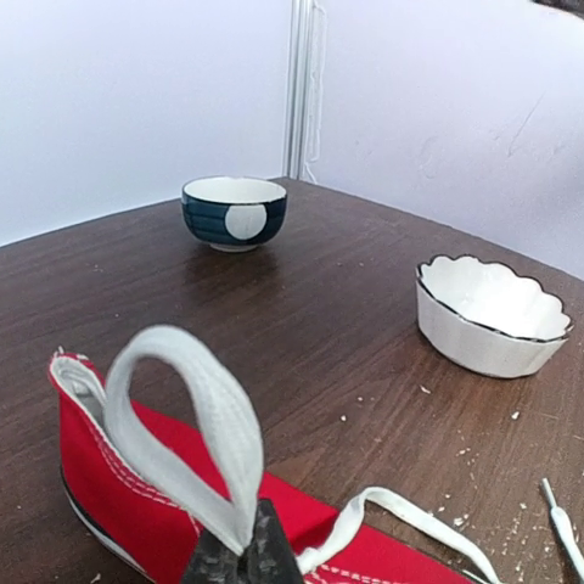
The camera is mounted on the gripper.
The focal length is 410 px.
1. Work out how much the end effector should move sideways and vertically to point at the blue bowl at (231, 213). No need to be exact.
1 cm to the left, 1 cm up
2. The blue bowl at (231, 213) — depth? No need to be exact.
38 cm
